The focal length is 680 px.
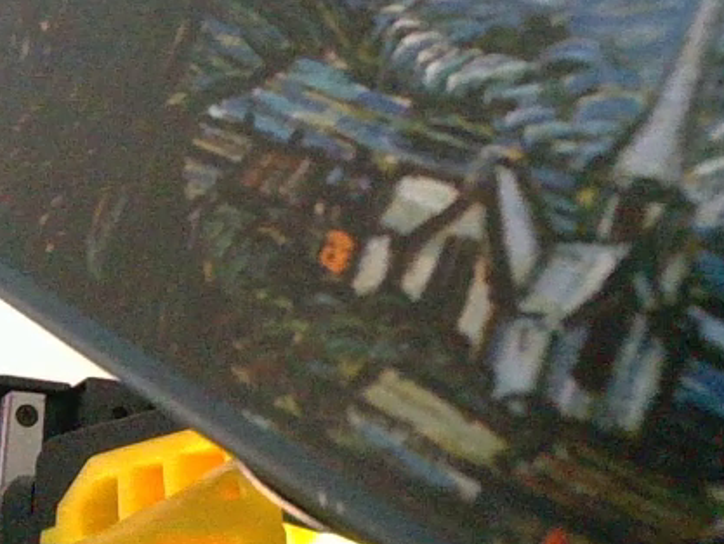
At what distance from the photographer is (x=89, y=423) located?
189mm

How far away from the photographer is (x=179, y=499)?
0.080 metres

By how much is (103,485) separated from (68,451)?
13 mm

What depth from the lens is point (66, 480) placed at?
147 mm

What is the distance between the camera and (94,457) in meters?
0.145

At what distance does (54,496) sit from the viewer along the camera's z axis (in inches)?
5.76

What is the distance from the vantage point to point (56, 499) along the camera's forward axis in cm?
14.6

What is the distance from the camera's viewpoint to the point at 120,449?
143 mm

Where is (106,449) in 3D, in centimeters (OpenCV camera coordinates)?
(-5.4, 3.8, 14.6)

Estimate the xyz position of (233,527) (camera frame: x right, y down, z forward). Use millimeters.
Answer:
(-14, 27, 74)

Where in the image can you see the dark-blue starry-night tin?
[504,167]

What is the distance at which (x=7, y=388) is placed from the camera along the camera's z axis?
18.0cm
